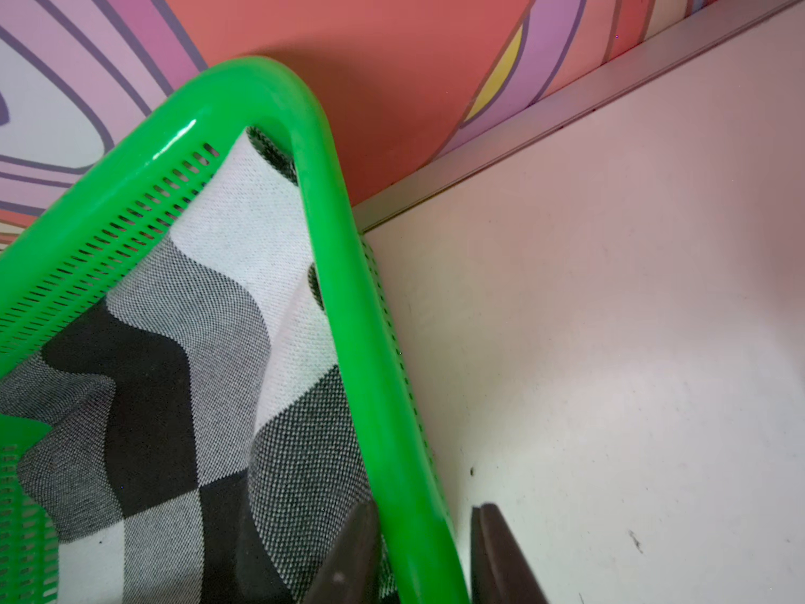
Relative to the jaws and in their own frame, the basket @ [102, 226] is 6.8 in to the left, 1.8 in up and 4.8 in forward.
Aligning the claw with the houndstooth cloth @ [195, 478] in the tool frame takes 5.4 in to the left and 3.1 in down.
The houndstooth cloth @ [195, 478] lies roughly 7.0 in from the fingertips.
